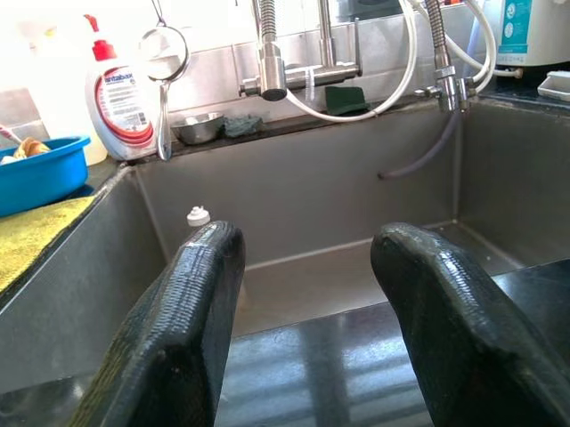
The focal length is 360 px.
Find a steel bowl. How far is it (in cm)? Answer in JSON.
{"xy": [199, 129], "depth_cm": 51.4}
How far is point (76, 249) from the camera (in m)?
0.32
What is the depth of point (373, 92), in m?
0.58
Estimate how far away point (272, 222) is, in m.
0.59
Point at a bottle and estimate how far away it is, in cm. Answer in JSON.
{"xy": [113, 92], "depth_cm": 47.7}
